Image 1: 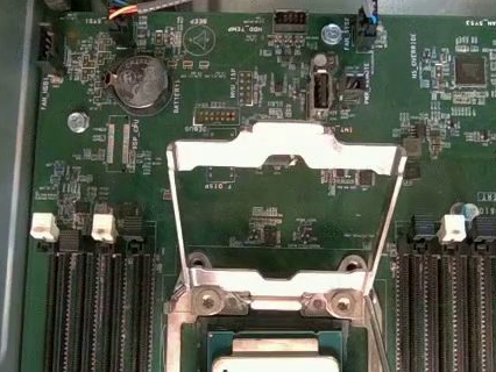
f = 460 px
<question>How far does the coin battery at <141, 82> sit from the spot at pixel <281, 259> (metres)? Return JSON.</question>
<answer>{"value_m": 0.082}</answer>
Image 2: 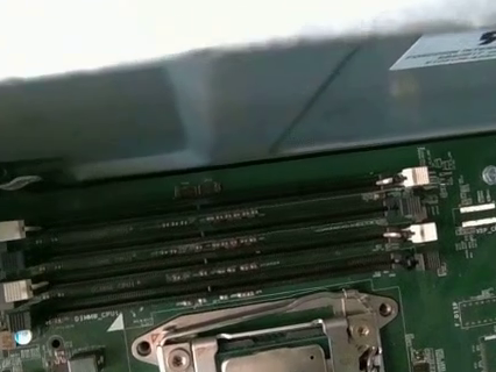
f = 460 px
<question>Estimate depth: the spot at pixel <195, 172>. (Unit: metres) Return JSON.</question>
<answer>{"value_m": 0.177}</answer>
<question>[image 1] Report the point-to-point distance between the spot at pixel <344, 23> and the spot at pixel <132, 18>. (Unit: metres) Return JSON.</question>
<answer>{"value_m": 0.080}</answer>
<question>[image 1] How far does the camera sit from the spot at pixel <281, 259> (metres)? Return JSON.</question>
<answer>{"value_m": 0.165}</answer>
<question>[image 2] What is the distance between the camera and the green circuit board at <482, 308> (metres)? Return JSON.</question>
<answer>{"value_m": 0.182}</answer>
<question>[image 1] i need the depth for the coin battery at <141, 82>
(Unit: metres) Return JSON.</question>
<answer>{"value_m": 0.169}</answer>
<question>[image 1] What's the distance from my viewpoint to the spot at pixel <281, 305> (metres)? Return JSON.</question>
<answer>{"value_m": 0.157}</answer>
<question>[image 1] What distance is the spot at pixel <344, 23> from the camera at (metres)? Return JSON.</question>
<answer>{"value_m": 0.177}</answer>
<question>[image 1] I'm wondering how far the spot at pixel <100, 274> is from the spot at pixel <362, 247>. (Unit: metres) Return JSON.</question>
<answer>{"value_m": 0.094}</answer>
